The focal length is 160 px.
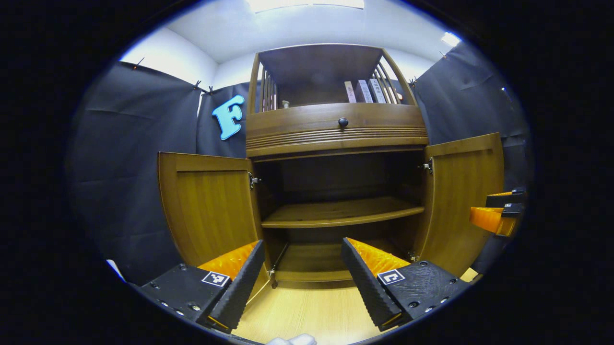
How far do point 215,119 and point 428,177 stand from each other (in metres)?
1.221

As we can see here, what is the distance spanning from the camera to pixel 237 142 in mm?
875

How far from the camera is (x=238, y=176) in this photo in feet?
1.123

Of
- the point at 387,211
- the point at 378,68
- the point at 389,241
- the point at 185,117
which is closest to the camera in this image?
the point at 387,211

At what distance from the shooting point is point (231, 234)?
28.9 cm

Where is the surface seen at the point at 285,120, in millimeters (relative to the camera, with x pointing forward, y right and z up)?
(390, -53, 167)

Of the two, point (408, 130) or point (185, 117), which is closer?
point (408, 130)

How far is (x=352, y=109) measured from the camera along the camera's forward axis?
1.220 ft

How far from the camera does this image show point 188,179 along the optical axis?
19.1 cm

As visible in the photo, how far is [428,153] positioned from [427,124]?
889mm

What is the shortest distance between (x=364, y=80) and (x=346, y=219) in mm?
692

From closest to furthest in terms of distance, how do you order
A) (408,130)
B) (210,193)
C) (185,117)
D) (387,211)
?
(210,193)
(408,130)
(387,211)
(185,117)

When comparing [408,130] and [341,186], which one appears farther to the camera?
[341,186]

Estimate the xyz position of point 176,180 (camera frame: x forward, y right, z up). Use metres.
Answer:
(0.166, -0.187, -0.010)

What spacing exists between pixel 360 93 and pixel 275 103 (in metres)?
0.416

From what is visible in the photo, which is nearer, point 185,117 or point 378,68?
point 378,68

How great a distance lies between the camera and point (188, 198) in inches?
7.41

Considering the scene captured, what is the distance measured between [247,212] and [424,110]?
1410 mm

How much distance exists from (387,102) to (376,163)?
0.345m

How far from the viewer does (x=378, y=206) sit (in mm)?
474

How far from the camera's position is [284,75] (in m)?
0.636

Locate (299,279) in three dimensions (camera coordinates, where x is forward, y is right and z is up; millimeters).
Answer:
(425, -22, -423)

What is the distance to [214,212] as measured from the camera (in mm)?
247
